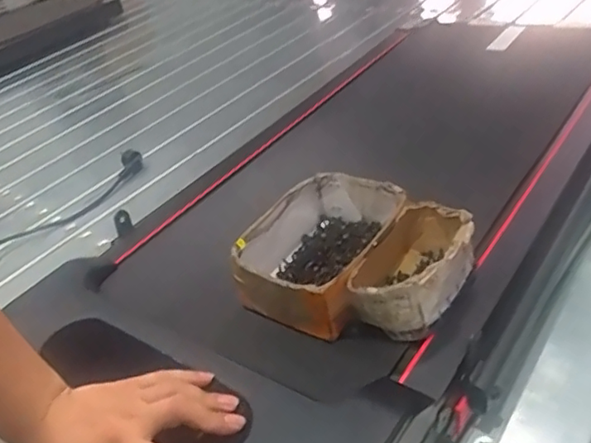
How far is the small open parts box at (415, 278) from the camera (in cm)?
57.1
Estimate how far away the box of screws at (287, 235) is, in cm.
62.6
